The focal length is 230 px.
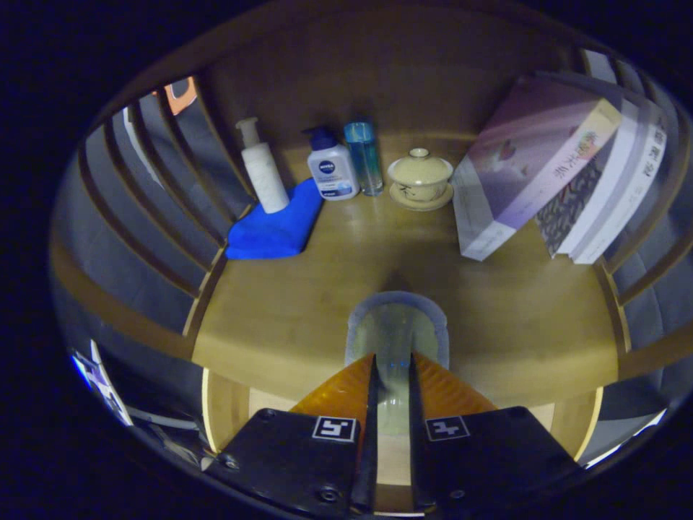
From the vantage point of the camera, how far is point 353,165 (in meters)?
0.297

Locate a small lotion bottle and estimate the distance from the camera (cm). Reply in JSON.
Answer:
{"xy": [330, 167], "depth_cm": 29.0}

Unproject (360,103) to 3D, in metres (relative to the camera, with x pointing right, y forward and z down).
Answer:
(0.003, 0.233, -0.230)

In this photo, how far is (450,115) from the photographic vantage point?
21.8 cm

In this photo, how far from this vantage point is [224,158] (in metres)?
0.306

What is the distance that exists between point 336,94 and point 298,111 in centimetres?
6.0

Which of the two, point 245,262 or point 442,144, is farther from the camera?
point 245,262

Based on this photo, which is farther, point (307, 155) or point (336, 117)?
point (307, 155)

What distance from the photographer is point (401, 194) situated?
0.289 meters

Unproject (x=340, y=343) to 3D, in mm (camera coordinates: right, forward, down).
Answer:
(-9, 210, 91)

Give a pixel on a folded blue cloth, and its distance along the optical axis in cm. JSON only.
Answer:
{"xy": [273, 227], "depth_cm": 31.1}

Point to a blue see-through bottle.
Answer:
[364, 155]

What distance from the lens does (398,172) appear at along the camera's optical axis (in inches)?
10.39

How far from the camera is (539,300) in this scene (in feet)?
0.561

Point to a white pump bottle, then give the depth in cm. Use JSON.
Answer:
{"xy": [264, 170], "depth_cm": 30.5}

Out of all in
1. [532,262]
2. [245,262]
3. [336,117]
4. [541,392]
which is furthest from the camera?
[245,262]

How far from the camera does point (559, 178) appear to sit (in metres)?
0.111

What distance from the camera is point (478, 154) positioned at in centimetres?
22.1

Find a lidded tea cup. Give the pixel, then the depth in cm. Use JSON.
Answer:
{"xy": [421, 176], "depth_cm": 24.8}

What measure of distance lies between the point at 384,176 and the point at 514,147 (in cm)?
20.4

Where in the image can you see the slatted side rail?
[668, 262]

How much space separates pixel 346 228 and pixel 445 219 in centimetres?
12.9

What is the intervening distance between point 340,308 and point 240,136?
1.101 feet
